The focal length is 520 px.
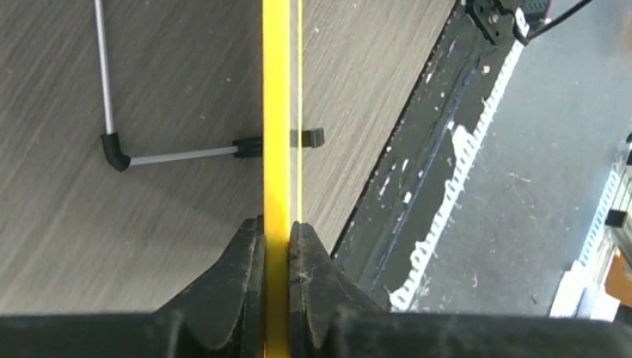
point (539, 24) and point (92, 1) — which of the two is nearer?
point (92, 1)

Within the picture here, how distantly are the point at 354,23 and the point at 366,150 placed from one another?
0.377ft

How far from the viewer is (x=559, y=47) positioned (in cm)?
69.0

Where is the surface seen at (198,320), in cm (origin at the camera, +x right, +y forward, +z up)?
(-1.8, 7.7, -2.1)

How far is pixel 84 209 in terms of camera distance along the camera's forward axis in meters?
0.320

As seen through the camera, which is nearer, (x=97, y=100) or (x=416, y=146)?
(x=97, y=100)

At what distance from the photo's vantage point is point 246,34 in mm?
382

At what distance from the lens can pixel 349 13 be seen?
0.447 m

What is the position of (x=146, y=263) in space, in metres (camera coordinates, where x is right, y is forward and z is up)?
(-0.118, 0.352, -0.058)

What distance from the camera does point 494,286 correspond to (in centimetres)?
65.6

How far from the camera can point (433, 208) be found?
0.554m

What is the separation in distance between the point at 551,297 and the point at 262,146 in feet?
1.839

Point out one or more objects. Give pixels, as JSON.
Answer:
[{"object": "wire stand", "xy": [102, 48]}]

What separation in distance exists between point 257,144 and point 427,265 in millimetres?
261

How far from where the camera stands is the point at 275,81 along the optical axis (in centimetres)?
12.2

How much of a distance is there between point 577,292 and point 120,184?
71.4 centimetres

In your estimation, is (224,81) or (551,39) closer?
(224,81)

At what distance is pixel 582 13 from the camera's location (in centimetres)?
72.1
